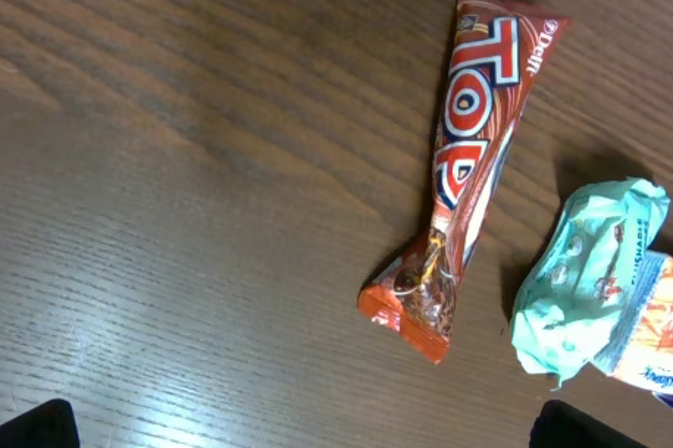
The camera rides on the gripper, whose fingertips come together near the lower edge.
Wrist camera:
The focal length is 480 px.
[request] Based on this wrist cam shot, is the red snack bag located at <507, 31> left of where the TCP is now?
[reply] no
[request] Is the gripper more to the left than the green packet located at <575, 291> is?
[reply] yes
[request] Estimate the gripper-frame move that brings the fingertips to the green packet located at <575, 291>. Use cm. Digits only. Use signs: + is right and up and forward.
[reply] [14, -5, 14]
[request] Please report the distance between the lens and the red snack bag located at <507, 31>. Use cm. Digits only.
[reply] 21
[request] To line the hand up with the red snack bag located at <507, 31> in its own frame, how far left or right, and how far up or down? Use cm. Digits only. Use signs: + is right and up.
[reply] [9, 7]
